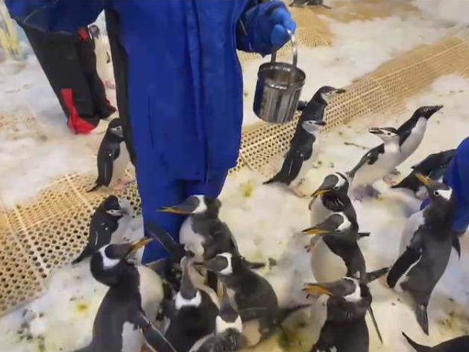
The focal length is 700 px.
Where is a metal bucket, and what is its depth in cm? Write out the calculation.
Position in the image: (278, 88)
Endpoints: (269, 122), (293, 33)
Apparent size = √((293 - 269)² + (122 - 33)²) = 92 px
True size ≈ 34.2 cm
Distance from the camera = focal length · true size / apparent size = 700 · 34.2 / 92 = 260.2 cm
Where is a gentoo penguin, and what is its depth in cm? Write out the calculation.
Position in the image: (426, 248)
Endpoints: (421, 328), (441, 183)
Apparent size = √((441 - 421)² + (328 - 183)²) = 146 px
True size ≈ 63.6 cm
Distance from the camera = focal length · true size / apparent size = 700 · 63.6 / 146 = 304.9 cm
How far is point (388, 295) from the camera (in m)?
3.279
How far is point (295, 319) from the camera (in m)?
3.116
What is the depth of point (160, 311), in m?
2.904
